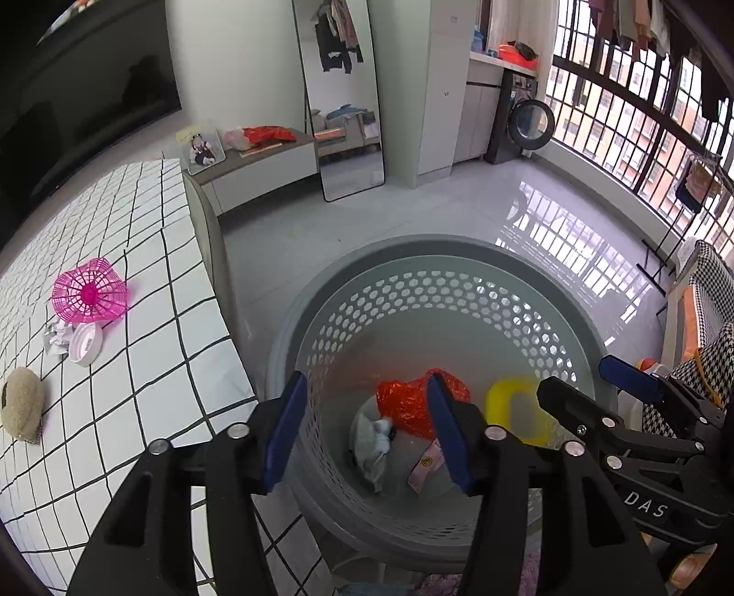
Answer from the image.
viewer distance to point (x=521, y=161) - 205.9cm
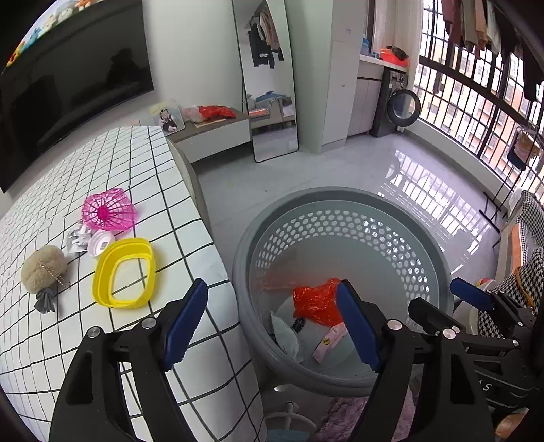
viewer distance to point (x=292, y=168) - 151.6cm
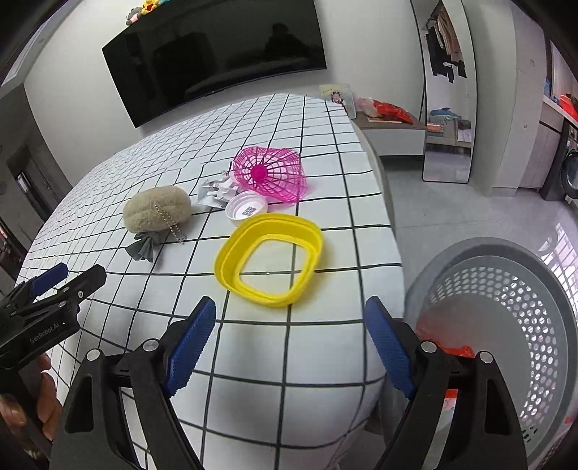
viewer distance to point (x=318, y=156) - 25.0cm
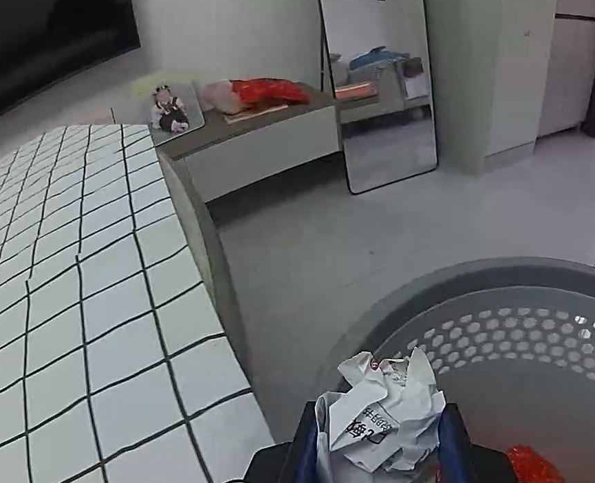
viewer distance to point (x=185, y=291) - 22.9cm
